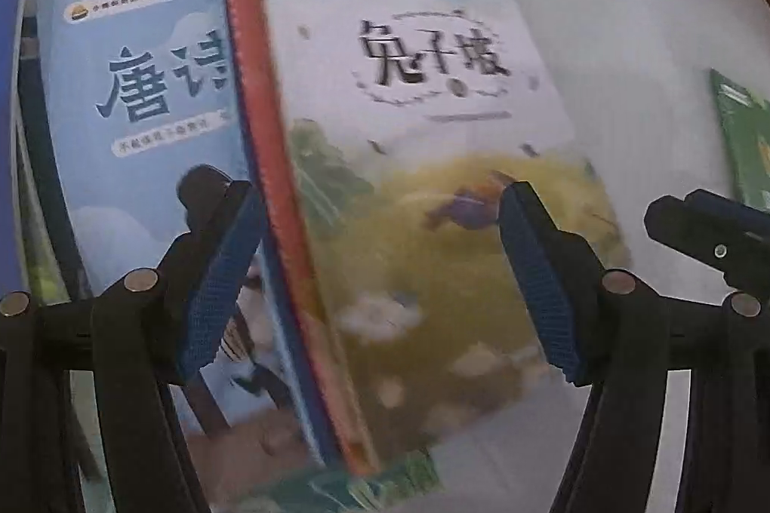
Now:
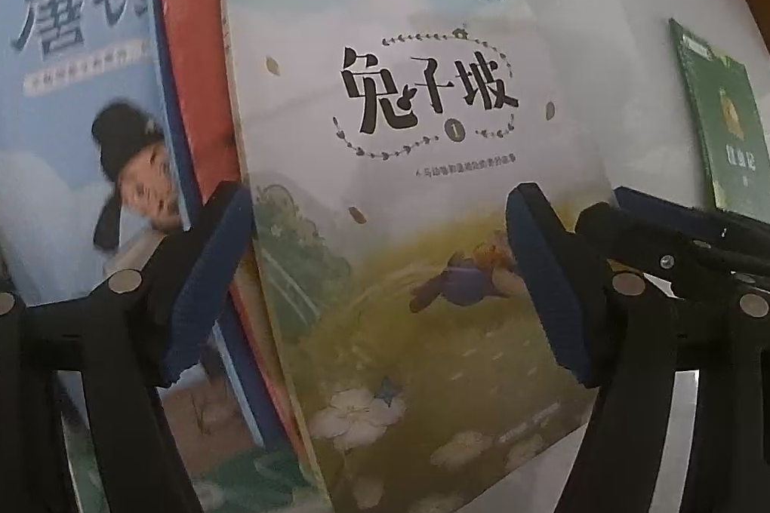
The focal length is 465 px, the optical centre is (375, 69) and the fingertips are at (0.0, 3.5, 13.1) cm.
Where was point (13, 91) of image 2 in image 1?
[102, 152]
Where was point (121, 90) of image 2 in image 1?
[204, 155]
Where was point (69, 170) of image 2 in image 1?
[156, 225]
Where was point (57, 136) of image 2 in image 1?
[145, 196]
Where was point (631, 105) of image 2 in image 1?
[677, 148]
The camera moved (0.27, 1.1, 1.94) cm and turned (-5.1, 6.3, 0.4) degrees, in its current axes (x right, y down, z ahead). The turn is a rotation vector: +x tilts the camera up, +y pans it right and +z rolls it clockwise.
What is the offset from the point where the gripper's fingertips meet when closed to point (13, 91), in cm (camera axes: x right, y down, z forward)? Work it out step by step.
Match in image 1: (102, 152)
Lens distortion: too large to triangulate
Depth ≈ 11.4 cm
Right of the camera ≈ -11.4 cm
Down from the camera ≈ 0.7 cm
Offset = (right, down, depth) - fingertips = (-11.4, 0.7, 11.4) - (0.0, 3.5, 13.1) = (-11.4, -2.8, -1.7) cm
Is that point where the fingertips would close? no
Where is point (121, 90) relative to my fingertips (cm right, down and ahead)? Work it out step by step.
Match in image 1: (204, 155)
Lens distortion: too large to triangulate
Depth ≈ 13.2 cm
Right of the camera ≈ -8.0 cm
Down from the camera ≈ 0.7 cm
Offset = (right, down, depth) - fingertips = (-8.0, 0.7, 13.2) - (0.0, 3.5, 13.1) = (-8.0, -2.8, 0.1) cm
Is that point where the fingertips would close? no
